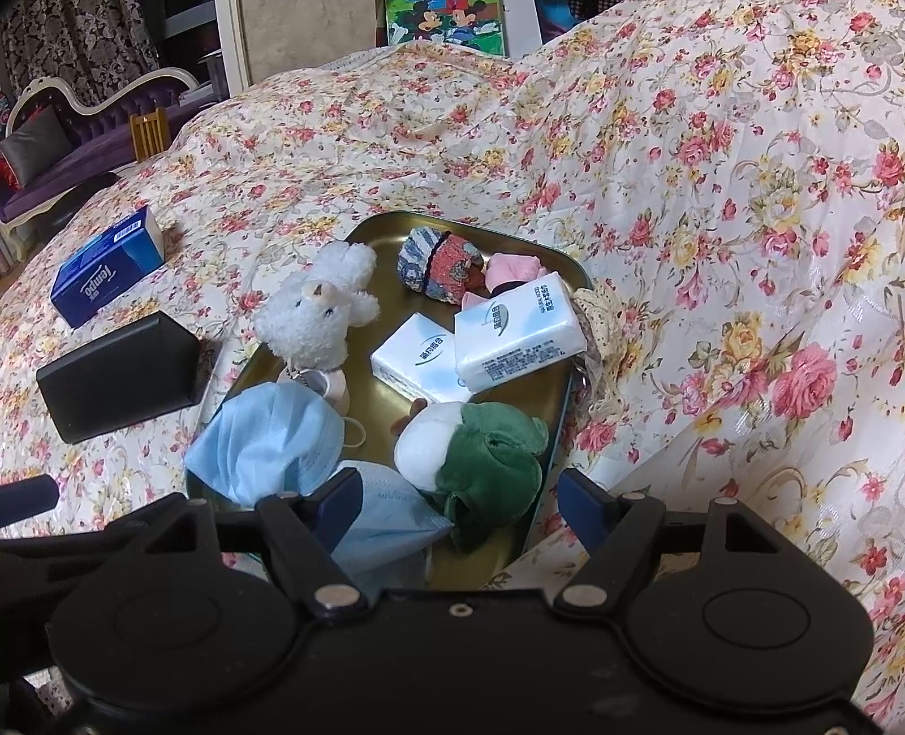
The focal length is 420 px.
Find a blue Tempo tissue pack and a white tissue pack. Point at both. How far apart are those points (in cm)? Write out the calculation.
Blue Tempo tissue pack: at (124, 254), depth ≈ 34.6 cm
White tissue pack: at (529, 328), depth ≈ 22.7 cm
Offset across the image ≈ 43.3 cm
Depth offset = 34.6 − 22.7 = 11.9 cm
Straight-line distance = √(offset across the image² + depth offset²) = √(43.3² + 11.9²) = 44.9 cm
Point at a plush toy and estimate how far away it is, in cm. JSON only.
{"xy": [303, 323], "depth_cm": 24.0}
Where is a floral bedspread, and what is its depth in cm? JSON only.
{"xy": [714, 156], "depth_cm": 23.2}
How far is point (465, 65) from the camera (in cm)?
56.9
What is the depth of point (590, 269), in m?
0.339
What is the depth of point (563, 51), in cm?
43.9
